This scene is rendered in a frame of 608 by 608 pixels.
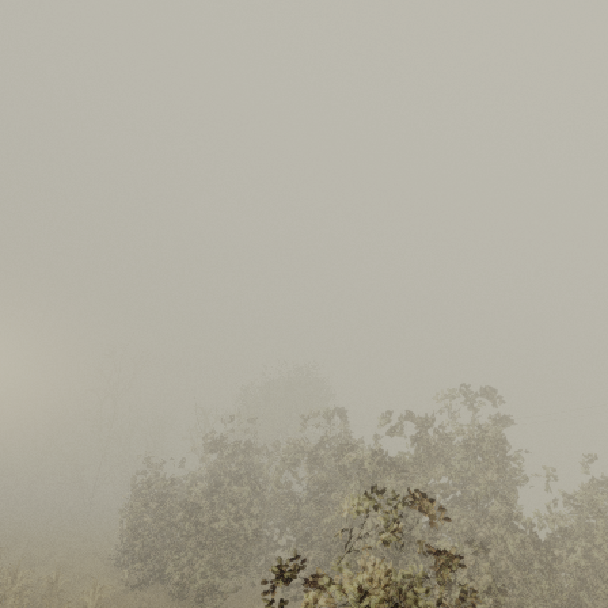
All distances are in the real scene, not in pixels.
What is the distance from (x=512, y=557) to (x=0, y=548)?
702 inches

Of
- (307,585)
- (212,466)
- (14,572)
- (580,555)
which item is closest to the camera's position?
(307,585)

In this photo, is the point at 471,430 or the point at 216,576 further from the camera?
the point at 216,576

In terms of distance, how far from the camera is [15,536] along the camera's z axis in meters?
25.0

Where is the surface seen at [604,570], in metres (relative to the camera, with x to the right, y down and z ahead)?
(7.56, 6.83, 10.08)

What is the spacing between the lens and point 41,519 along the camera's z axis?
34428 mm

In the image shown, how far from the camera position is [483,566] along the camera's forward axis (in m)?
8.16

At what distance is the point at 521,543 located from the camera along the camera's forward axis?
10.3 meters

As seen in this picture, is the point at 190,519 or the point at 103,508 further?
the point at 103,508

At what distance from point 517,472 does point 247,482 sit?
9.58m

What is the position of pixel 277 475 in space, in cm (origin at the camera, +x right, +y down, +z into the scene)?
(-98, 689, 1639)

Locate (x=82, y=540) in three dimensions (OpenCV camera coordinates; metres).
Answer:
(-12.68, 13.97, 24.52)

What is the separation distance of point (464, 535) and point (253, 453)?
10.6 m

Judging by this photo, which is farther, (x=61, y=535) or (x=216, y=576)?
(x=61, y=535)

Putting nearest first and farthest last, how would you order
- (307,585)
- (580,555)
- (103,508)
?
(307,585) → (580,555) → (103,508)

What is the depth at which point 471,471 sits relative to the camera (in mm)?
12022

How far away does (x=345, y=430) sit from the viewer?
16.3 metres

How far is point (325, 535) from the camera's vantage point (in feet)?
42.9

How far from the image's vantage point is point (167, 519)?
1664 cm

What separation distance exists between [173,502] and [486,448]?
473 inches

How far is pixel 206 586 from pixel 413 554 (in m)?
6.67
